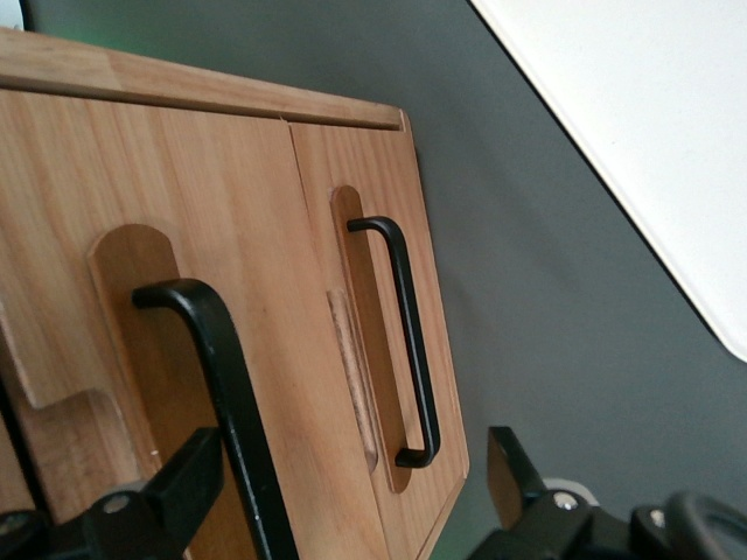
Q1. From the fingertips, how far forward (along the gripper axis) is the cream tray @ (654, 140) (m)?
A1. 0.164 metres more.

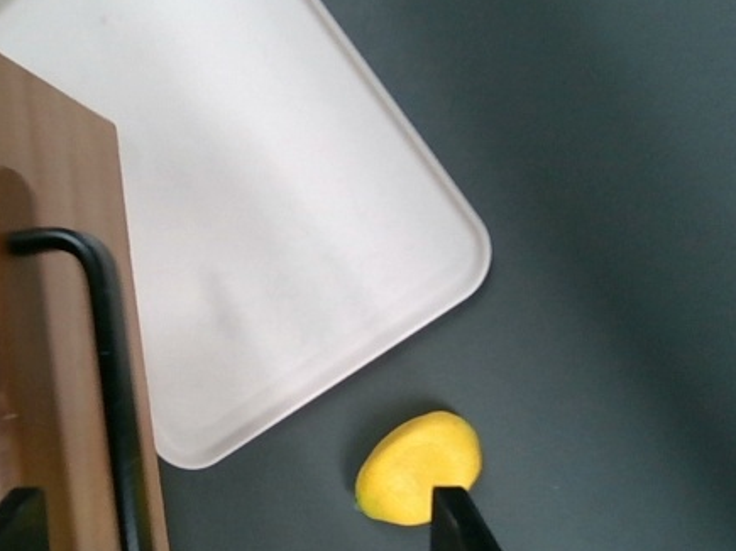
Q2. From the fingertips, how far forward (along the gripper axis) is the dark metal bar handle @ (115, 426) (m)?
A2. 0.021 metres more.

